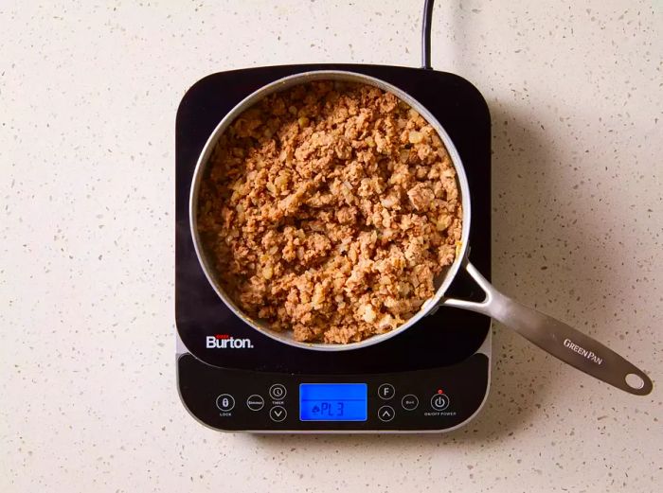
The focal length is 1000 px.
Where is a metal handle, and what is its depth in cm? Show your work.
Location: (556, 339)
Opposite edges: (446, 299), (651, 390)
Span in pixels = √((651 − 446)² + (390 − 299)²) = 224 px
True span ≈ 20.3 cm
Distance = focal length × true span ÷ span in pixels = 1000 × 20.3 ÷ 224 = 90.6 cm
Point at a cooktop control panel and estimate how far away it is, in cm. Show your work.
Location: (334, 398)
Opposite edges: (181, 396), (482, 398)
Span in pixels = √((482 − 181)² + (398 − 396)²) = 301 px
True span ≈ 30.3 cm
Distance = focal length × true span ÷ span in pixels = 1000 × 30.3 ÷ 301 = 100.7 cm
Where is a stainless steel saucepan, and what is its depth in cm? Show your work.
Location: (492, 301)
Opposite edges: (208, 138), (648, 392)
Span in pixels = √((648 − 208)² + (392 − 138)²) = 508 px
True span ≈ 46.1 cm
Distance = focal length × true span ÷ span in pixels = 1000 × 46.1 ÷ 508 = 90.7 cm
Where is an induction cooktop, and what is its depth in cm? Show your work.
Location: (331, 379)
Opposite edges: (317, 431), (354, 64)
Span in pixels = √((354 − 317)² + (431 − 64)²) = 369 px
True span ≈ 36.8 cm
Distance = focal length × true span ÷ span in pixels = 1000 × 36.8 ÷ 369 = 99.7 cm
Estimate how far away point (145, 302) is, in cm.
105.2
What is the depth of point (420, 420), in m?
1.001
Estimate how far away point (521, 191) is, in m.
1.046
